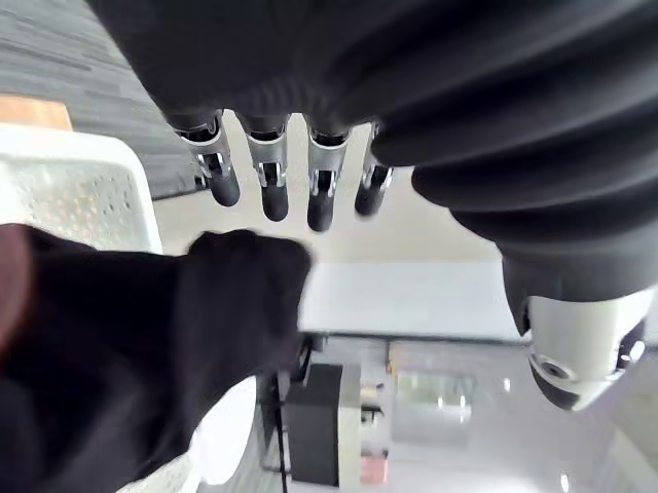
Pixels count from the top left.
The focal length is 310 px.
Query: Give me the direct distance from the spot at pixel (102, 465) to the spot at pixel (226, 252). Measure in centimeters.
Result: About 10.4 centimetres
Query: Please report the distance between the lens and the spot at pixel (226, 252). Measure in centimeters.
Result: About 16.6 centimetres
Query: So how far away from us is the spot at pixel (169, 263) in this picture? Measure in centimeters.
Result: About 10.4 centimetres
